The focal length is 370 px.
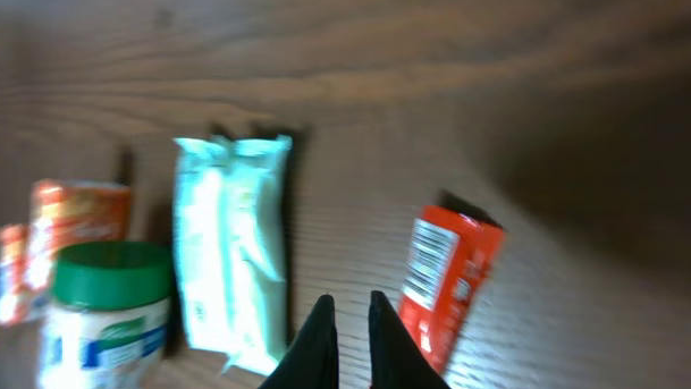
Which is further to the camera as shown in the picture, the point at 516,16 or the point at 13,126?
the point at 13,126

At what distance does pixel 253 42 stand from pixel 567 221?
0.192 meters

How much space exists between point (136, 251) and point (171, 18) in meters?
0.167

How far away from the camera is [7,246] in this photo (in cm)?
28.1

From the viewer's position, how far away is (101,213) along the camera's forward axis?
0.269 m

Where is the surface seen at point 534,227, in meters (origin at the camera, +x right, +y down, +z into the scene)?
(0.073, 0.013, 0.142)

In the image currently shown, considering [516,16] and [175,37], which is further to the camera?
[175,37]

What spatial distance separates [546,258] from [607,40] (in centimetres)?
8.2

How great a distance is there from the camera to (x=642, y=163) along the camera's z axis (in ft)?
0.410

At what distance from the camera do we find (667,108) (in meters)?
0.122

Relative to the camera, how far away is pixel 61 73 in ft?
1.161

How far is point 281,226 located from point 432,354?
102mm

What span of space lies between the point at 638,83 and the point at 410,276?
0.362ft

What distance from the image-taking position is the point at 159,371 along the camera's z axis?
10.48 inches

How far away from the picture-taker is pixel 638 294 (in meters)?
0.125

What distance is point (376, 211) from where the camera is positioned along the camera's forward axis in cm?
17.7

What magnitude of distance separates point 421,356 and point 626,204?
0.358 ft

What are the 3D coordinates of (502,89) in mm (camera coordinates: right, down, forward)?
(64, -43, 149)

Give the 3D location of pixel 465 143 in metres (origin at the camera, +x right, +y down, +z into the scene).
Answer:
(0.051, -0.022, 0.156)

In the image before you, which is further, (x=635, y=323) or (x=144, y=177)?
(x=144, y=177)

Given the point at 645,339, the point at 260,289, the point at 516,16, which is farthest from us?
the point at 260,289

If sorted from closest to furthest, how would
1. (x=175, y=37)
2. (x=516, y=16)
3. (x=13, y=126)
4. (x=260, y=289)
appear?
(x=516, y=16), (x=260, y=289), (x=175, y=37), (x=13, y=126)

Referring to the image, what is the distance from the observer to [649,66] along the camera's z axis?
124 mm
